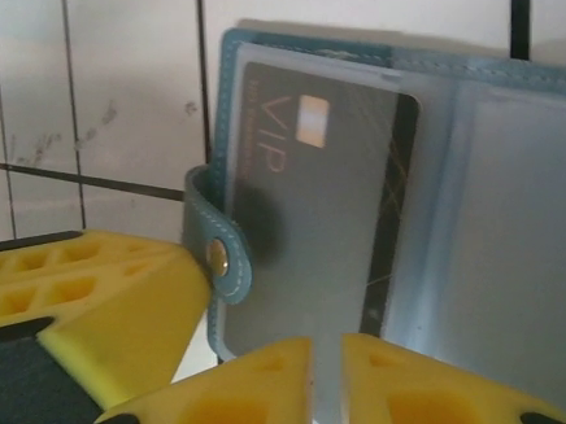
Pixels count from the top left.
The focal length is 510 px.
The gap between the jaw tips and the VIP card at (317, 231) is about 3.5 centimeters.
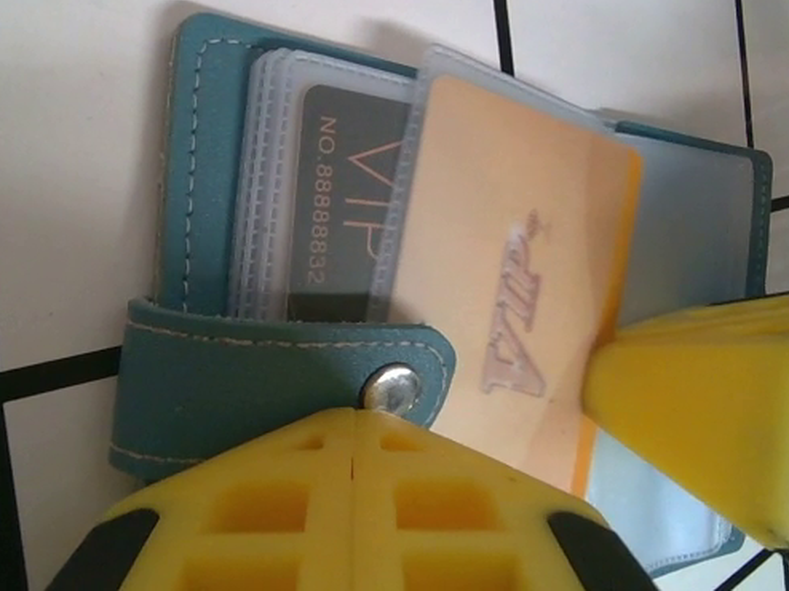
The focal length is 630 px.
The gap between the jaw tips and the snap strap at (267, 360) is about 2.1 centimeters.
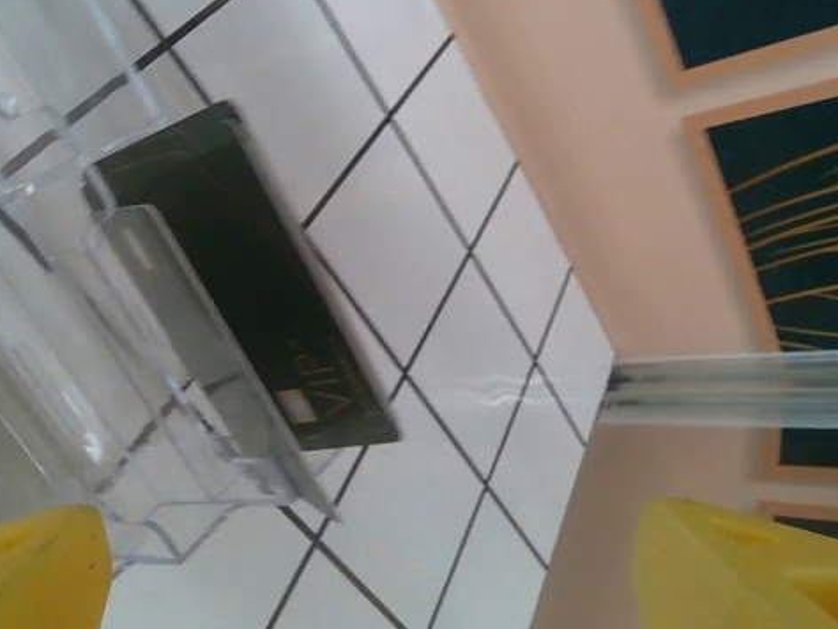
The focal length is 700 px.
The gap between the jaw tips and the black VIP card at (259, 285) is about 8.6 centimeters.
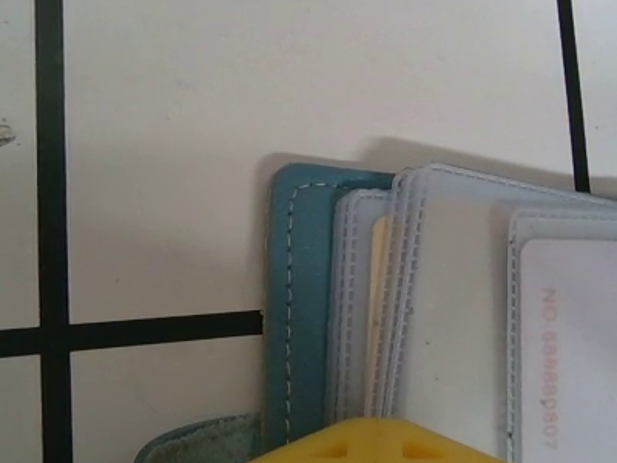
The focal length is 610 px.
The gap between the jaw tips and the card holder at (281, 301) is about 2.7 centimeters.
